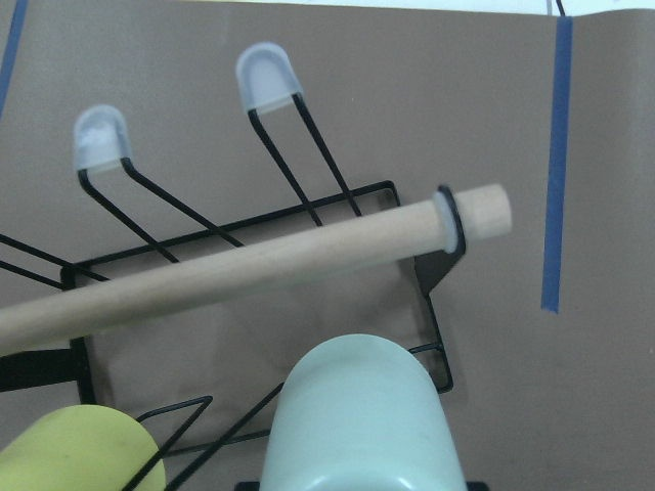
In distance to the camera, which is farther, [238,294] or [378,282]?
[378,282]

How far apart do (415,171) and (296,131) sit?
8.6cm

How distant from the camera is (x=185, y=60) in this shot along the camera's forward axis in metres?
0.347

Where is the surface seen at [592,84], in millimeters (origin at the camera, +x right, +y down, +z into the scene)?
(172, -107, 309)

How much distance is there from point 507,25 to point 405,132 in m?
0.102

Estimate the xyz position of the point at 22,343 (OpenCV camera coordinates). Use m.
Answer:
(-0.088, 0.027, 0.136)

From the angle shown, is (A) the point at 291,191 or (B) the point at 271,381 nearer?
(B) the point at 271,381

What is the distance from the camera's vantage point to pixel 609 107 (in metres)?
0.306

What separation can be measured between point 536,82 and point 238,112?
0.202 meters

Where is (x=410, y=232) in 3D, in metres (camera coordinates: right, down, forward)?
(0.022, -0.004, 0.127)

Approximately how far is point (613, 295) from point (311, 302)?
18.4 centimetres

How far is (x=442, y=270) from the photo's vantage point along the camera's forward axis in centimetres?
17.7

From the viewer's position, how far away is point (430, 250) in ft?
0.429

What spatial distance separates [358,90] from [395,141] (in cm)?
4.5

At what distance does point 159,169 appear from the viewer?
334mm

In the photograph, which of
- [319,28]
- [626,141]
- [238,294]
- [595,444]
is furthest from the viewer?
[319,28]

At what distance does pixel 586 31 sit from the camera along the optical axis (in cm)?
31.5

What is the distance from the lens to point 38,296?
1.078ft

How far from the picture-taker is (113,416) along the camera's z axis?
0.740 feet

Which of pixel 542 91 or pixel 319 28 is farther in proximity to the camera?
pixel 319 28

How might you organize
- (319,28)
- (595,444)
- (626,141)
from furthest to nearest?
(319,28) → (626,141) → (595,444)

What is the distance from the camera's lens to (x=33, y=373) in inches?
10.35

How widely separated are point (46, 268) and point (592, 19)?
0.407 metres
